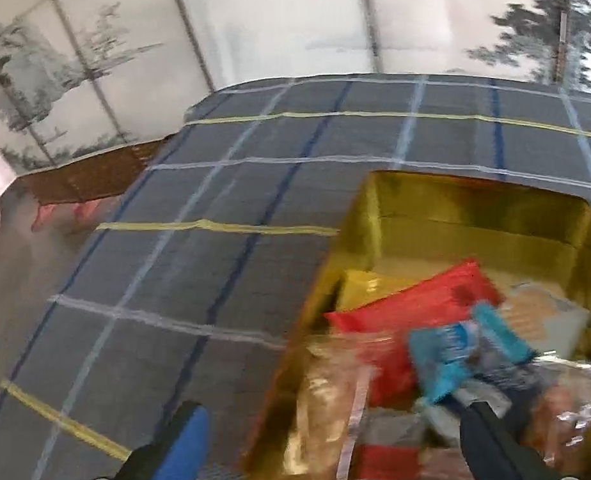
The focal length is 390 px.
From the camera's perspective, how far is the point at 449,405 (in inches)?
6.69

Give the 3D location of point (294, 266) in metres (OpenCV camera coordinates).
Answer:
(-0.001, 0.021, 0.309)

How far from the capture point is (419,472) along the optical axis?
14.0 cm

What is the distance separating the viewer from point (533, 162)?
0.340m

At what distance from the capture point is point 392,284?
272 mm

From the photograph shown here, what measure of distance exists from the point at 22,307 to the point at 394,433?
1.878m

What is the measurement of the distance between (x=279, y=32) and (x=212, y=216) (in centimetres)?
81.7

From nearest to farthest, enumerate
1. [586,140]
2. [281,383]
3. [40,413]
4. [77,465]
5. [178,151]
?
[281,383] → [77,465] → [40,413] → [586,140] → [178,151]

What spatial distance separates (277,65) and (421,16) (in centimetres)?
42.0

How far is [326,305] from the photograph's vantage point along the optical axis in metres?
0.242

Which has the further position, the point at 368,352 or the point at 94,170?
the point at 94,170

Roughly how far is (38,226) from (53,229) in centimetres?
20.5

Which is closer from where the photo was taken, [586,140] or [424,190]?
[424,190]

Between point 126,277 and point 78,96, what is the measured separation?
1.318 meters

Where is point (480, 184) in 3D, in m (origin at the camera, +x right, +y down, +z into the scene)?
(0.132, -0.044, 0.263)

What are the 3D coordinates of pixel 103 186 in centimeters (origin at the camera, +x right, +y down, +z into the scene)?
(-88.3, -27.0, 166.2)

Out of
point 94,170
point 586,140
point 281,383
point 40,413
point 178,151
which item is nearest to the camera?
point 281,383

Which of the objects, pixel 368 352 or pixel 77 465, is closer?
pixel 368 352

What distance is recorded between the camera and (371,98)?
501 mm

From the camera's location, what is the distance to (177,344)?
11.20 inches

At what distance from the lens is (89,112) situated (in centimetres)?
135.6

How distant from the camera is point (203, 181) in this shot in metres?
0.444

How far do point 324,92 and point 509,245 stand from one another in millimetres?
369
